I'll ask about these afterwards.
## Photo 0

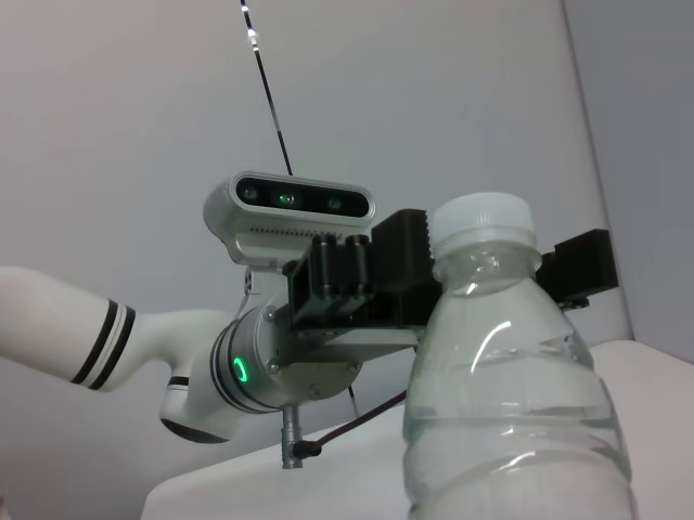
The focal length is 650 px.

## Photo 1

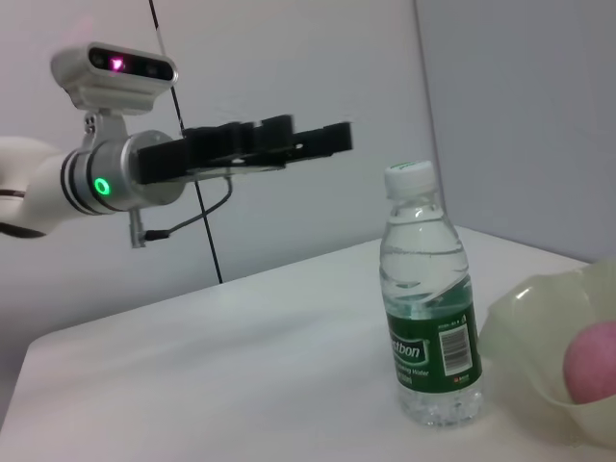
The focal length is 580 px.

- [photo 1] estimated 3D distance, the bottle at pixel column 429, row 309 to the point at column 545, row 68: 37 cm.
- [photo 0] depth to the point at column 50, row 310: 41 cm.
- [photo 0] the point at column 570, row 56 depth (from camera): 76 cm.
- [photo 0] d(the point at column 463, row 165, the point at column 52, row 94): 46 cm.
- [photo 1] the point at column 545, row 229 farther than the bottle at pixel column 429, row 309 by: 31 cm.
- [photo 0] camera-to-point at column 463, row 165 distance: 77 cm.
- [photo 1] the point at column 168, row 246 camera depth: 80 cm.
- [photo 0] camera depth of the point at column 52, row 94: 70 cm.
